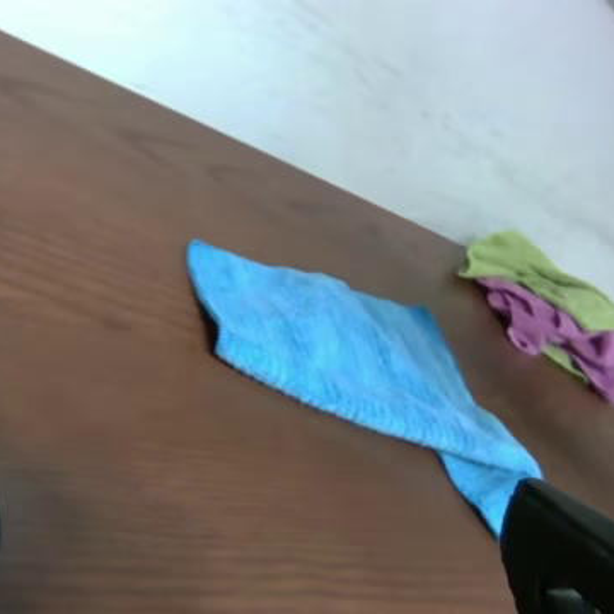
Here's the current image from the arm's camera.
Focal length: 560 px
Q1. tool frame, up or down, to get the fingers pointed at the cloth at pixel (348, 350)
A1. Down.

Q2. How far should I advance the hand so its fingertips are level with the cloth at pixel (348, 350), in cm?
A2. 31.0 centimeters.

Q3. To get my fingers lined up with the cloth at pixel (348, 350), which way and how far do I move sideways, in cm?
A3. Right by 8.2 centimeters.

